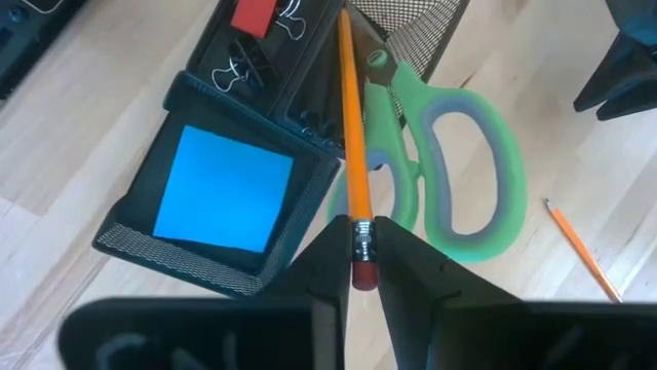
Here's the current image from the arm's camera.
the organizer located at x=221, y=276 depth (from camera)	217 millimeters.
depth excess of the spot at pixel x=615, y=187 over the spot at pixel x=256, y=258	114 millimeters.
measured depth of the spot at pixel x=42, y=302	214 millimeters.
measured distance the spot at pixel x=615, y=187 to the organizer located at x=221, y=276	406 millimeters.
